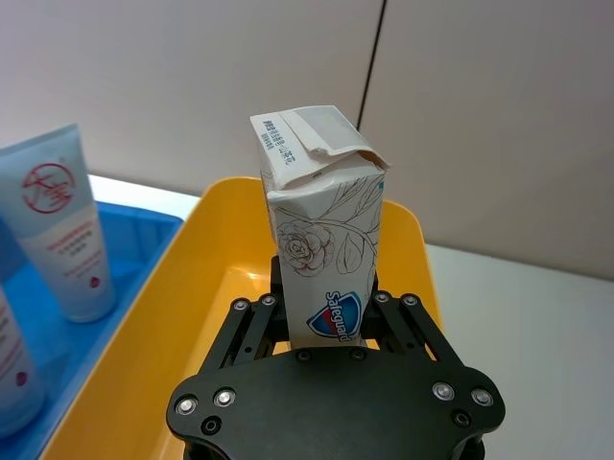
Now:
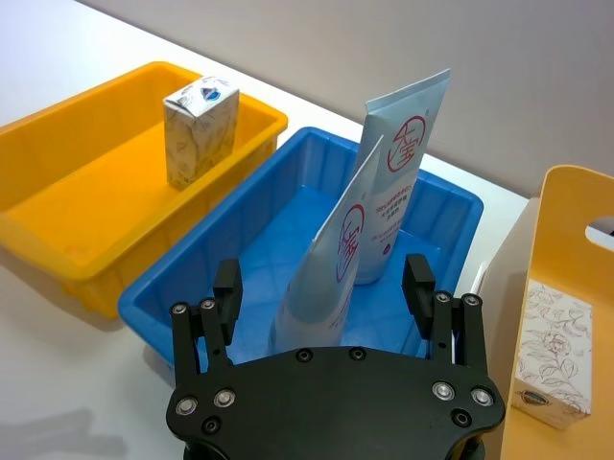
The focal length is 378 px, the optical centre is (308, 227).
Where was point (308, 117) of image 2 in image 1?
hidden
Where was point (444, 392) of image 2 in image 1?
on the gripper
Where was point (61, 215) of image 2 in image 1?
out of view
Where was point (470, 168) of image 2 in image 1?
hidden
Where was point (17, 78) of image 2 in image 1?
out of view
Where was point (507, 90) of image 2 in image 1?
[210, 130]
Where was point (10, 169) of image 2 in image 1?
out of view
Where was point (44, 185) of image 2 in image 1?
out of view
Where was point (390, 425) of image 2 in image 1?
on the gripper
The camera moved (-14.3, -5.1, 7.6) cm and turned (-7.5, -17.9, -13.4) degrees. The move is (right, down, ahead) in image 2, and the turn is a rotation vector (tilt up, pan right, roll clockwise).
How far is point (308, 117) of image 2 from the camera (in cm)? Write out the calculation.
Same point in image 1: hidden, so can't triangulate
Depth by eye ≈ 50.6 cm
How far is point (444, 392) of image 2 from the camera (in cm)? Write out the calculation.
Same point in image 1: it moves with the camera, so can't triangulate
Depth by eye ≈ 10.9 cm
